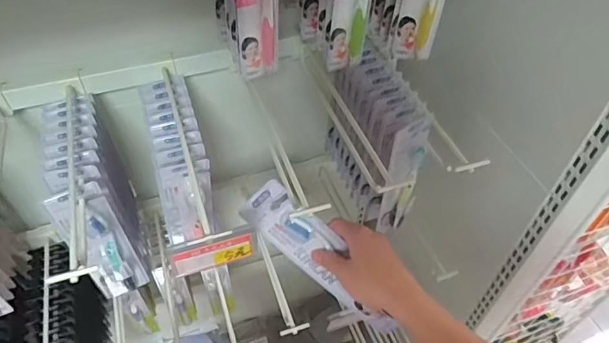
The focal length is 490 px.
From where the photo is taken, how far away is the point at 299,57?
66.2 centimetres

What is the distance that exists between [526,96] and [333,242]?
0.325 metres

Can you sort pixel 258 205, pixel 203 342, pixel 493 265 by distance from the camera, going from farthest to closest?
pixel 203 342 → pixel 493 265 → pixel 258 205

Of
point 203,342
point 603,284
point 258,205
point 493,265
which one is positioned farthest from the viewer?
point 203,342

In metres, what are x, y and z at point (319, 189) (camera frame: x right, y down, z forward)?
(0.028, 0.034, 0.886)

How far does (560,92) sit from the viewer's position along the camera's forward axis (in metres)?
0.584

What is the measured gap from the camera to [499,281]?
0.756 meters

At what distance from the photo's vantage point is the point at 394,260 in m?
0.481

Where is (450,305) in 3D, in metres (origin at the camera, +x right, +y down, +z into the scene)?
(0.256, 0.235, 0.851)

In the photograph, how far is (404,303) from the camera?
43.1cm

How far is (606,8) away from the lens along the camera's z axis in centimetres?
48.1

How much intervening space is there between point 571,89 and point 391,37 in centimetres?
22.2

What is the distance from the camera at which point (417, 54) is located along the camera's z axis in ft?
1.831

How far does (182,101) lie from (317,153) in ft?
1.084

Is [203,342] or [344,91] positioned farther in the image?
[203,342]

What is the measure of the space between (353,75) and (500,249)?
367 mm

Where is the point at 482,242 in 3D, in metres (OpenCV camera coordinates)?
(0.285, 0.114, 0.777)

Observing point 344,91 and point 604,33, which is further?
point 344,91

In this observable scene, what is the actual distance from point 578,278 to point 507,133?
0.513 meters

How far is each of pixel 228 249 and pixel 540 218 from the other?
0.418 meters

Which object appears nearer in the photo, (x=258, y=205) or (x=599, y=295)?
(x=258, y=205)

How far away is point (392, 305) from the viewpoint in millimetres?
435

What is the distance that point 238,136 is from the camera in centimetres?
78.0
